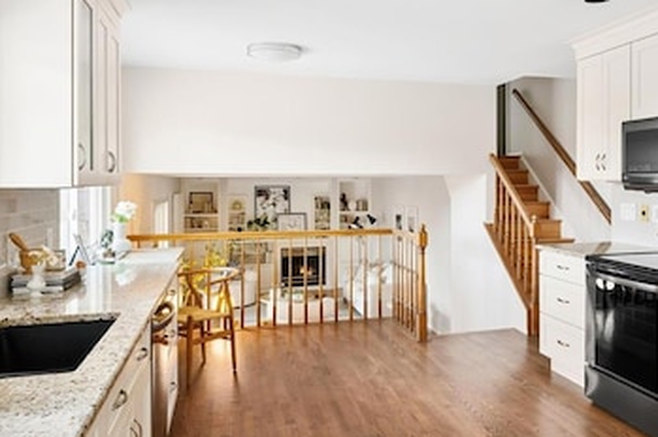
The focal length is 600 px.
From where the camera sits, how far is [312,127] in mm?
5643

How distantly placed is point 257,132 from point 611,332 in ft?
11.5

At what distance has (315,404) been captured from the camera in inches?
147

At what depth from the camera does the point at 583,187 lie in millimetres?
5241

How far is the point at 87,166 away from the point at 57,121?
1.05 feet

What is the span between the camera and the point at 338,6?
349 cm

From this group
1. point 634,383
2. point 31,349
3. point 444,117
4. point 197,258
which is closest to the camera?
point 31,349

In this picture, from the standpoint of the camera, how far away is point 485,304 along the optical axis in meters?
6.18

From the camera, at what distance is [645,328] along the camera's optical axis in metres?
3.02

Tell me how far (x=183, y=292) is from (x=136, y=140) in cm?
140

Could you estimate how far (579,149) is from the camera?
414cm

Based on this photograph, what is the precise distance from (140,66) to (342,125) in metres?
1.82

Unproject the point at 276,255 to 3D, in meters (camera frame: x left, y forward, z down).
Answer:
(0.45, 5.44, 0.33)

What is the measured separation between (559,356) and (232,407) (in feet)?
7.00

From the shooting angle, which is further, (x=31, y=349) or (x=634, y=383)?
(x=634, y=383)

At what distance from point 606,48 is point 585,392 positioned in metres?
2.24

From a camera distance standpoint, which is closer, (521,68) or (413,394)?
(413,394)

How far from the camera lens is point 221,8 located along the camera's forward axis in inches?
142

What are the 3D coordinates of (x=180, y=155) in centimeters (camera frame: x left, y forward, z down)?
(129, 546, -56)

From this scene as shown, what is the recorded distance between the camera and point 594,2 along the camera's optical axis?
3.27 m

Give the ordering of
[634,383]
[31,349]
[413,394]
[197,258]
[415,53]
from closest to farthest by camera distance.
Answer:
[31,349] → [634,383] → [413,394] → [415,53] → [197,258]

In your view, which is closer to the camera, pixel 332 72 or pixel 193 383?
pixel 193 383

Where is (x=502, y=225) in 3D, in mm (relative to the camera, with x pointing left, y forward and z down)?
(-1743, 5878, 64)
